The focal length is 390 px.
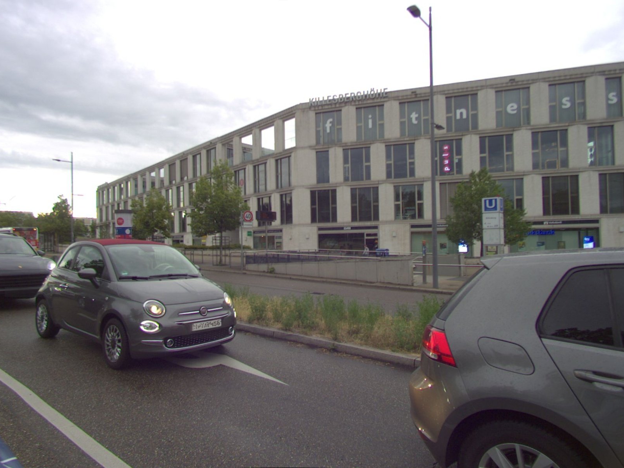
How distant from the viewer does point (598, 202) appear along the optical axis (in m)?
34.5

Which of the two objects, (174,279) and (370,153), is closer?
(174,279)

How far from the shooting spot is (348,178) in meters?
39.8

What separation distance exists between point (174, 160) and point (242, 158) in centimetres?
1591

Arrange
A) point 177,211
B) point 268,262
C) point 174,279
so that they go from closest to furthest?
point 174,279, point 268,262, point 177,211

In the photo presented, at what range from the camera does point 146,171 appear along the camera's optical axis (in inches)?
2778

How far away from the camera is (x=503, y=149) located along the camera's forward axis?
36.5 m

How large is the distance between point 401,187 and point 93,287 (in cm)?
3609

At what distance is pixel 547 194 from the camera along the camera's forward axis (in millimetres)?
39701

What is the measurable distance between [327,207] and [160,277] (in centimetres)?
3920

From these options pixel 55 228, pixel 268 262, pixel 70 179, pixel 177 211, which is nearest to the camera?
pixel 268 262

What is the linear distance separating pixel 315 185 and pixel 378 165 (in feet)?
21.7

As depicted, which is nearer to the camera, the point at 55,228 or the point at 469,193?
the point at 469,193

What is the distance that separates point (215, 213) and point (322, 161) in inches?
885

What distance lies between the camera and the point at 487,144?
36.9m

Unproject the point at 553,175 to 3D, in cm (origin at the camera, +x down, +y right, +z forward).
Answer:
(-492, 2098, 3540)

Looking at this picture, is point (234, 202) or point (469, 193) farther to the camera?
point (469, 193)

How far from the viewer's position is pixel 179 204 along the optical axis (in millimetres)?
61258

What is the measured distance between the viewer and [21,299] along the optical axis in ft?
26.2

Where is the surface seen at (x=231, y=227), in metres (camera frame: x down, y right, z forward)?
(-0.38, -5.34, 25.33)

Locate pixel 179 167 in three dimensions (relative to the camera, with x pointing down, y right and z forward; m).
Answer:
(-10.24, -21.15, 60.75)

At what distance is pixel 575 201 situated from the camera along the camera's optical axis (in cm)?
3505

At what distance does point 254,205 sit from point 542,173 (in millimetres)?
29131
